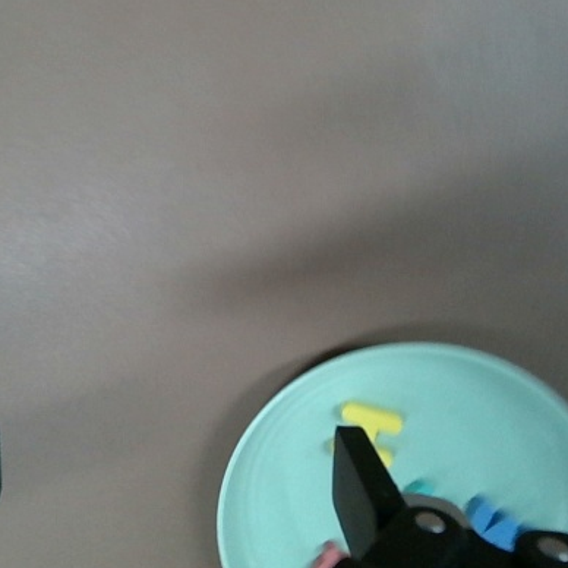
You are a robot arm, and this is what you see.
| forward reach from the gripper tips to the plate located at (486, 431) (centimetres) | 14 |
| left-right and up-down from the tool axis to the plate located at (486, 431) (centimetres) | right: 16 / down: 5 |
